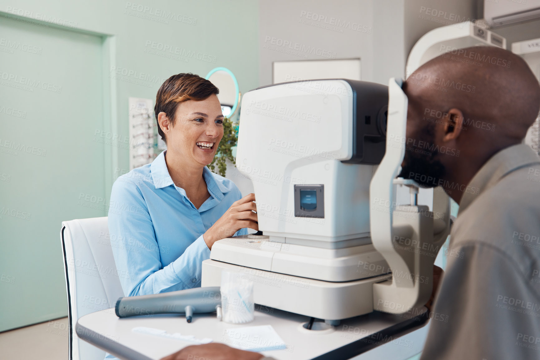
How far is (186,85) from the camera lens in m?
1.43

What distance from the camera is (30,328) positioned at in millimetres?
2701

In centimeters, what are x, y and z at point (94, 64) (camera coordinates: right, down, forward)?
(-128, -84, 303)

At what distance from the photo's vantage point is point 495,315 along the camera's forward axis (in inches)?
19.3

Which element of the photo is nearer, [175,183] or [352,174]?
[352,174]

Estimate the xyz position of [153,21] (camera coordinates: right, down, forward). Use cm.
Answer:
(-90, -123, 324)

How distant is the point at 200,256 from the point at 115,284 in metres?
0.36

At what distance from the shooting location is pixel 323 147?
0.87 metres

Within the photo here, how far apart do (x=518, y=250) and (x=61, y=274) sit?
3.01m

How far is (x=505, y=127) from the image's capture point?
0.62m

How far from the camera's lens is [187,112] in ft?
4.72

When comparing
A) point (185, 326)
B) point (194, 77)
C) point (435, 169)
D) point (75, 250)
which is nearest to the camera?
point (435, 169)

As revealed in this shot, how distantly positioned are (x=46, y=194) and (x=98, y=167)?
0.41 metres

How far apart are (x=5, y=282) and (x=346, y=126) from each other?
264 cm

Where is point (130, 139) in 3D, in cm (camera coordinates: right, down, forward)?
(-104, -30, 312)

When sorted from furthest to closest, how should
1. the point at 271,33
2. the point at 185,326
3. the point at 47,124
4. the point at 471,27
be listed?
the point at 271,33
the point at 47,124
the point at 471,27
the point at 185,326

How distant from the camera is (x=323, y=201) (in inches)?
34.8

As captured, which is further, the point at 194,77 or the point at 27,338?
the point at 27,338

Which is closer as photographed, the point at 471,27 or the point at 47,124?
the point at 471,27

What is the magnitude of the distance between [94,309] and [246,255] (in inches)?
24.0

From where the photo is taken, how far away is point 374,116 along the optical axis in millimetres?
903

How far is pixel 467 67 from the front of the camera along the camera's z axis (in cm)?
66

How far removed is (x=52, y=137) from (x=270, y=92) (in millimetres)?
2381
